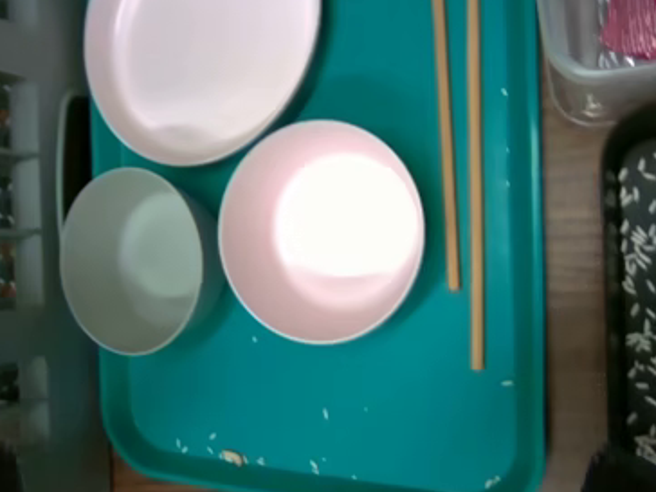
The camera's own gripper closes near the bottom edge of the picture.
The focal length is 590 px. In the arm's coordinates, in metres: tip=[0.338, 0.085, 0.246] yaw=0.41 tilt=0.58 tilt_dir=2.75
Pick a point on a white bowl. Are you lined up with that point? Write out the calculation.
White bowl: at (323, 217)
Spot straight below the gripper: (492, 314)
Gap right in the picture ≈ -0.098 m
Gap up in the picture ≈ 0.055 m
Picture right, in the arm's axes = (cos(yaw), sin(yaw)) = (cos(0.41), sin(0.41)) = (0.917, 0.399)
Picture up, in the arm's axes = (-sin(yaw), cos(yaw)) = (-0.399, 0.917)
Move = gap right × picture right + gap up × picture up = -0.098 × (0.917, 0.399) + 0.055 × (-0.399, 0.917) = (-0.112, 0.011) m
Target = tip + move = (0.338, 0.085) + (-0.112, 0.011) = (0.226, 0.096) m
Length of the move = √((-0.112)² + 0.011²) = 0.113 m
Lined up (within 0.02 m)? 0.113 ≥ 0.02, so no
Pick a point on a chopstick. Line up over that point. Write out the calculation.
Chopstick: at (442, 51)
Spot straight below the gripper: (492, 314)
Gap right in the picture ≈ -0.027 m
Gap up in the picture ≈ 0.146 m
Picture right, in the arm's axes = (cos(yaw), sin(yaw)) = (cos(0.41), sin(0.41)) = (0.917, 0.399)
Picture up, in the arm's axes = (-sin(yaw), cos(yaw)) = (-0.399, 0.917)
Move = gap right × picture right + gap up × picture up = -0.027 × (0.917, 0.399) + 0.146 × (-0.399, 0.917) = (-0.083, 0.123) m
Target = tip + move = (0.338, 0.085) + (-0.083, 0.123) = (0.255, 0.208) m
Length of the move = √((-0.083)² + 0.123²) = 0.148 m
Already lined up (within 0.02 m)? 0.148 ≥ 0.02, so no
